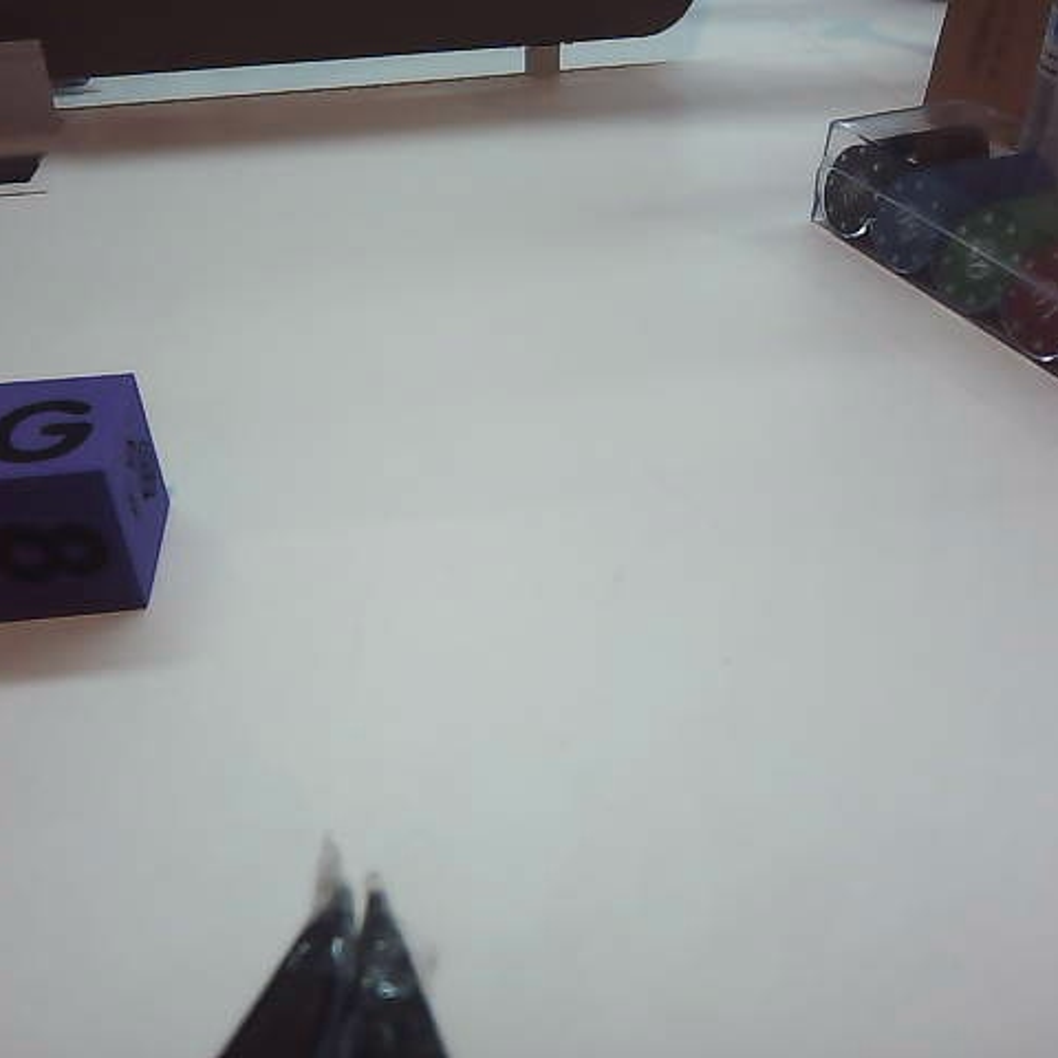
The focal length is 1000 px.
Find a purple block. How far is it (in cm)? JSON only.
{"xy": [36, 486], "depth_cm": 26.6}
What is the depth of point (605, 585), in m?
0.296
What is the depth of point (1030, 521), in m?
0.311
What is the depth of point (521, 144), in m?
0.596
